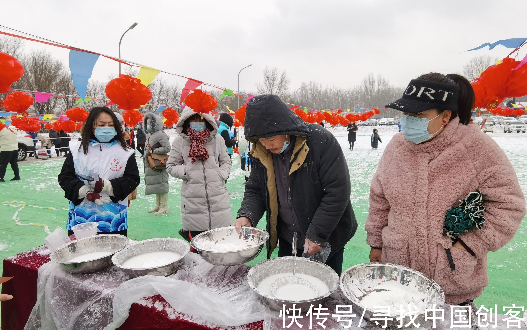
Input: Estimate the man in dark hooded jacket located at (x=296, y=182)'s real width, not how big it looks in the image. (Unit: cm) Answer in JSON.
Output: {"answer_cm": 46.9}
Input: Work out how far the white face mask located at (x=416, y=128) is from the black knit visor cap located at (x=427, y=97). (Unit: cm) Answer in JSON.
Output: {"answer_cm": 11.3}
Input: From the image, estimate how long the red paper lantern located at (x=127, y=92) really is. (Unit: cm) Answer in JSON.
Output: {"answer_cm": 31.6}
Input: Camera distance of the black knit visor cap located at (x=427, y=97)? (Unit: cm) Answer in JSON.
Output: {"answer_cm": 113.2}
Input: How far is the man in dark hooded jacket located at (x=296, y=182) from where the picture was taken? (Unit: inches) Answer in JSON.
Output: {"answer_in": 52.3}
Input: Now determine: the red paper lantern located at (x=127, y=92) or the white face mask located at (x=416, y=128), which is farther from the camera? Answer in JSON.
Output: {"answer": "red paper lantern"}
